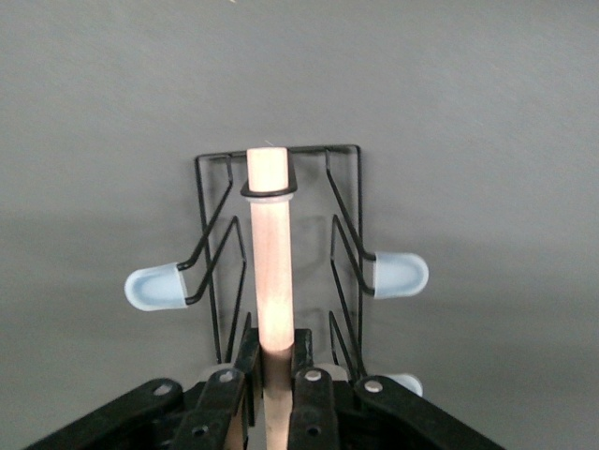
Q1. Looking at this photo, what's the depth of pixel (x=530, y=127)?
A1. About 0.310 m.

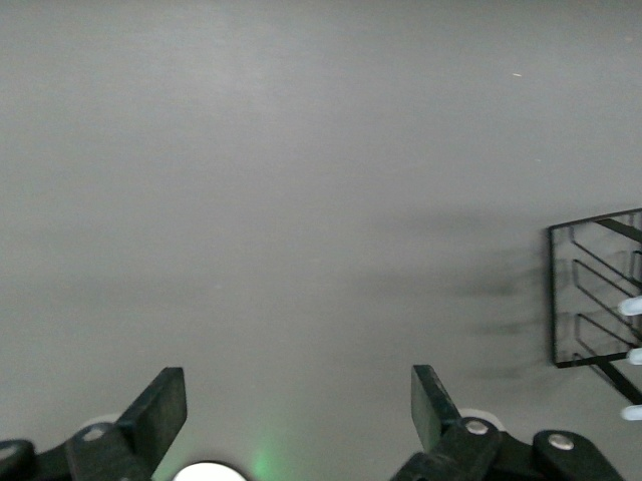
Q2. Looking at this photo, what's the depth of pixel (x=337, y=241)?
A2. About 0.560 m.

